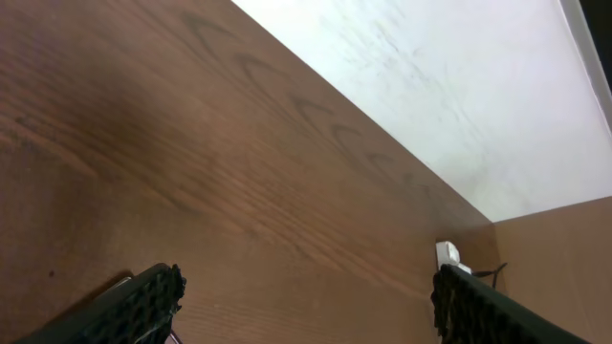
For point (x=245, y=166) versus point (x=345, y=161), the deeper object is point (x=345, y=161).
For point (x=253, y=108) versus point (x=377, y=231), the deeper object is point (x=377, y=231).
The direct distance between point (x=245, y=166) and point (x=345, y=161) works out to 22cm.
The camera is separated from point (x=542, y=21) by 48cm.
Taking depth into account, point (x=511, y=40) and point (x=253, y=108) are 44cm apart.
